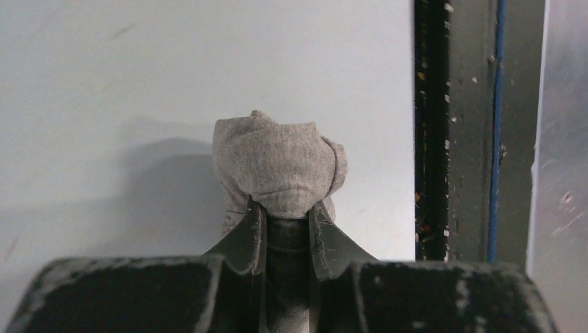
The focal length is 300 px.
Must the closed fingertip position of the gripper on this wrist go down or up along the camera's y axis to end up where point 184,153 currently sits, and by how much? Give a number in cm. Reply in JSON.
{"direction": "up", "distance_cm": 2.6}

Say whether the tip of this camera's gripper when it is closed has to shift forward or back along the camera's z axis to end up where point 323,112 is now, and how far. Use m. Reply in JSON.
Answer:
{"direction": "forward", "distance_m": 0.041}

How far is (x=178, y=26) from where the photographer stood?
149 millimetres

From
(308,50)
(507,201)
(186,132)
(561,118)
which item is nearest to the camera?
(186,132)

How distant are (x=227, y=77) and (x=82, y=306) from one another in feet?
0.480

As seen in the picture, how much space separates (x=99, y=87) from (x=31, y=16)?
3.5cm

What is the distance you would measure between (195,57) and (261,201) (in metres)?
0.089

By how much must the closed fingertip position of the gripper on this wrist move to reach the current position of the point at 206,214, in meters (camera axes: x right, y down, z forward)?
(-0.048, 0.008, 0.018)

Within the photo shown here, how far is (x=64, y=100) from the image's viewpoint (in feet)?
0.437

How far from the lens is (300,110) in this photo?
0.601ft

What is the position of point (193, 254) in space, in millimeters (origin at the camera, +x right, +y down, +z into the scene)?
(-60, 51, 172)

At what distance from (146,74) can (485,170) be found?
0.272 metres

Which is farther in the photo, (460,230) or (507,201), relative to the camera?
(507,201)

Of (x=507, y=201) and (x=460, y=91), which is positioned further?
(x=507, y=201)

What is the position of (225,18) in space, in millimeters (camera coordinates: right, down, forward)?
(-38, -79, 157)

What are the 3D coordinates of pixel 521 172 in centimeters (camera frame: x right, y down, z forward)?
(21.5, 0.5, 28.3)

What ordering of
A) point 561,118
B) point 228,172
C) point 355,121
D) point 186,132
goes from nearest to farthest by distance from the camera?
point 228,172 → point 186,132 → point 355,121 → point 561,118

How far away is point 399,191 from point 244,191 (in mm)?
145

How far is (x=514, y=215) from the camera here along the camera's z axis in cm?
28.7

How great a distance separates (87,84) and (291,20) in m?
0.111

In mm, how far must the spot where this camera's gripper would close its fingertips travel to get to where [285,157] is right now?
41

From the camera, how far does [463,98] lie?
0.787 feet

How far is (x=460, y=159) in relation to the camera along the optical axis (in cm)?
24.8

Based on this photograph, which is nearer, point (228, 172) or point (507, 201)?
point (228, 172)

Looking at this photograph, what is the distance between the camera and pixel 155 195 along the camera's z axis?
15.5 cm

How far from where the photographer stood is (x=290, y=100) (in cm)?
17.9

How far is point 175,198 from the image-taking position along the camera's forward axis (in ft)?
0.521
